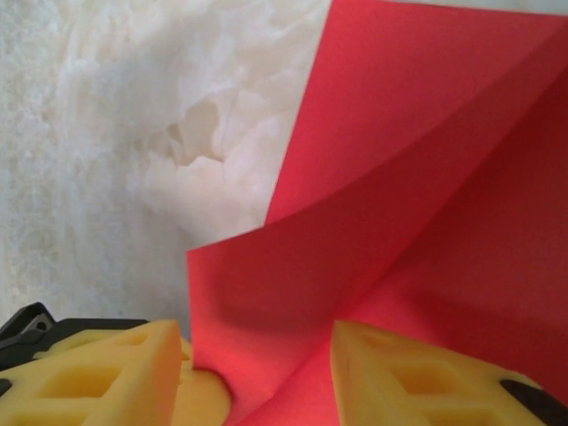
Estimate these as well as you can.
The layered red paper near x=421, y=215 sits 2.0 inches from the gripper's fingertips.
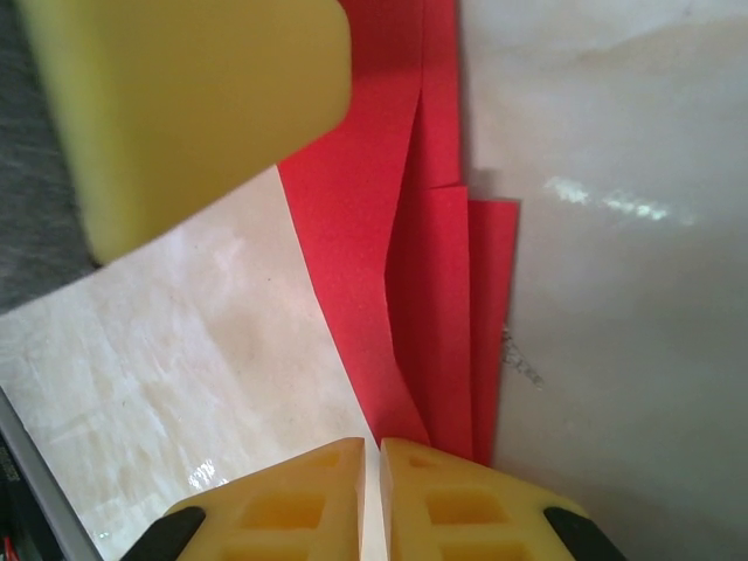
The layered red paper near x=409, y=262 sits 1.6 inches from the gripper's fingertips.
